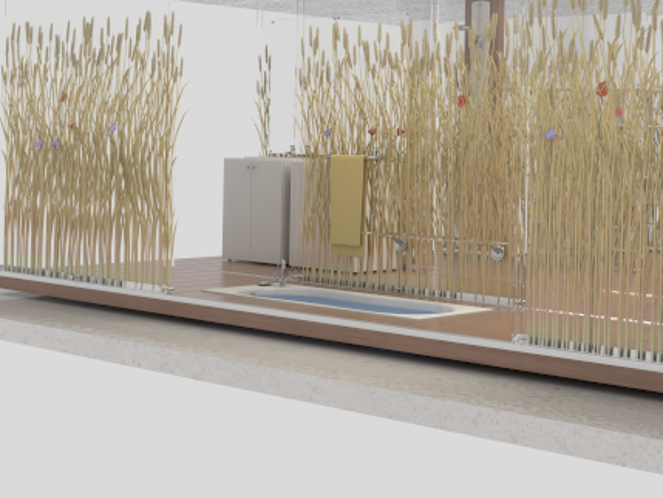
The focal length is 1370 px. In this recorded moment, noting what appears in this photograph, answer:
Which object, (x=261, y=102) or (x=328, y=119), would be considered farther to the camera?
(x=261, y=102)

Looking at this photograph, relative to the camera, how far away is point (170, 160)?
8.31 metres

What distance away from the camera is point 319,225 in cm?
912

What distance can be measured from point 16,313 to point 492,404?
3.67 meters

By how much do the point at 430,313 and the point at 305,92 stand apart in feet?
6.24

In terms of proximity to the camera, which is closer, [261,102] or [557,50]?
[557,50]

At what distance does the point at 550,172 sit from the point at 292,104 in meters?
4.70

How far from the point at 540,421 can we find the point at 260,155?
5796 mm

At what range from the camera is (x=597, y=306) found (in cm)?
634

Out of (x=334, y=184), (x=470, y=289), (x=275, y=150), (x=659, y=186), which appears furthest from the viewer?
(x=275, y=150)

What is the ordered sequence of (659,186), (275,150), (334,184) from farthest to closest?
(275,150)
(334,184)
(659,186)

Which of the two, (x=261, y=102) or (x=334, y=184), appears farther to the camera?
(x=261, y=102)

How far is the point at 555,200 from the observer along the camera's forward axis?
6452mm

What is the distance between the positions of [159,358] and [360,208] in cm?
200

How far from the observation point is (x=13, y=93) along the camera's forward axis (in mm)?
9248

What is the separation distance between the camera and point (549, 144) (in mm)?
6458

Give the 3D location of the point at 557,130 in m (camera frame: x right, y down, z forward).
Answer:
(1.05, -0.55, 6.43)

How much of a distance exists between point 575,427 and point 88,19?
450cm

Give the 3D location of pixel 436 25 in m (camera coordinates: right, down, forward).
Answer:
(0.65, -1.37, 8.40)

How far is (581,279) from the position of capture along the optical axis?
6.39m

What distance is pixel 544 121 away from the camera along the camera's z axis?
6.47 metres

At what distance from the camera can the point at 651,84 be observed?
610 cm

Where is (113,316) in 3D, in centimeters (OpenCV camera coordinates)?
(-136, 42, 852)
